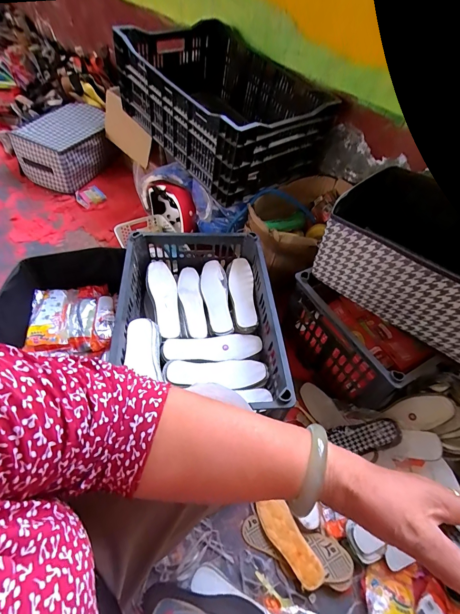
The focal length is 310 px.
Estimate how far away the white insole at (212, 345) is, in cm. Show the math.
Endpoints: (161, 352), (262, 345)
Actual size ≈ 24.3 cm
Size in the image = √((262 − 161)² + (352 − 345)²) = 101 px
Distance from the camera = focal length × actual size ÷ size in the image = 310 × 24.3 ÷ 101 = 74.6 cm
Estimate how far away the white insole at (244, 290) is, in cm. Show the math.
Endpoints: (238, 257), (246, 332)
Actual size ≈ 20.2 cm
Size in the image = √((246 − 238)² + (332 − 257)²) = 75 px
Distance from the camera = focal length × actual size ÷ size in the image = 310 × 20.2 ÷ 75 = 83.5 cm
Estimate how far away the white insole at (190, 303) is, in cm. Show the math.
Endpoints: (185, 267), (197, 338)
Actual size ≈ 19.3 cm
Size in the image = √((197 − 185)² + (338 − 267)²) = 72 px
Distance from the camera = focal length × actual size ÷ size in the image = 310 × 19.3 ÷ 72 = 83.1 cm
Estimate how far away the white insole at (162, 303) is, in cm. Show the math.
Endpoints: (154, 260), (175, 338)
Actual size ≈ 21.0 cm
Size in the image = √((175 − 154)² + (338 − 260)²) = 81 px
Distance from the camera = focal length × actual size ÷ size in the image = 310 × 21.0 ÷ 81 = 80.4 cm
